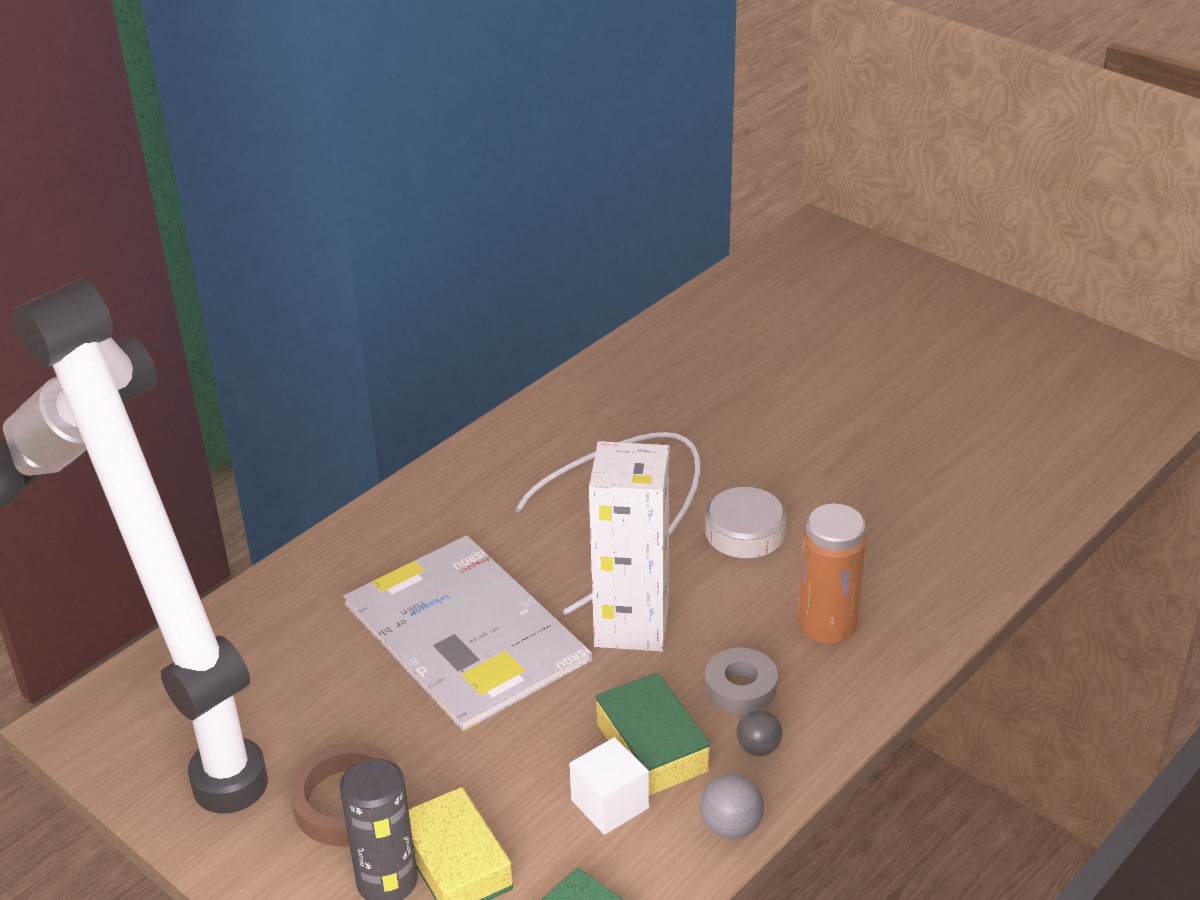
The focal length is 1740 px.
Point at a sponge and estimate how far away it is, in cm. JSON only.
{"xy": [654, 730], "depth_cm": 158.8}
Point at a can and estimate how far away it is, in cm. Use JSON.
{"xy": [745, 522], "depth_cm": 182.1}
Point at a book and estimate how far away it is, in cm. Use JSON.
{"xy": [466, 631], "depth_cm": 173.6}
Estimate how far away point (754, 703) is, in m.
1.65
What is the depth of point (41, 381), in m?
2.65
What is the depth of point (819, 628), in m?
1.71
